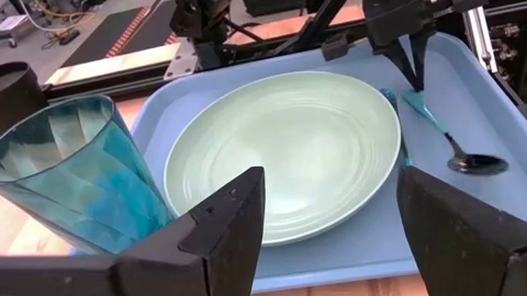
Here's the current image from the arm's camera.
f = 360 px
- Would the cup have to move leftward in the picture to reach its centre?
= no
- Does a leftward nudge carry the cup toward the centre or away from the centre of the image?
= away from the centre
